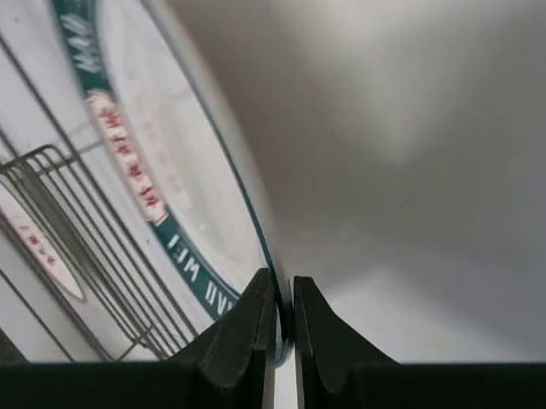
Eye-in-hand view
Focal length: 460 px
need distance the spot at pixel x=316, y=156 to the spot at pixel x=428, y=193
Report lengths in cm. Round it. Roughly 4 cm.
Need to know the nearer one: the spot at pixel x=248, y=371 or the spot at pixel x=141, y=175. the spot at pixel x=248, y=371
The spot at pixel x=191, y=392 is how far from the camera? Report lengths in cm. Round it. Its depth is about 4 cm.
camera to the spot at pixel x=316, y=156 longer than camera to the spot at pixel x=428, y=193? yes
If you stretched a string from the spot at pixel x=248, y=371 straight to the spot at pixel x=310, y=111, how long would it be? Report lengths in cm. Round it. About 9 cm apart.
The spot at pixel x=293, y=103 — depth? Report lengths in cm. Round it. 14 cm.
Using depth, how far is the spot at pixel x=141, y=175 from the spot at pixel x=293, y=103? Report lengths in cm. Round it. Around 11 cm.
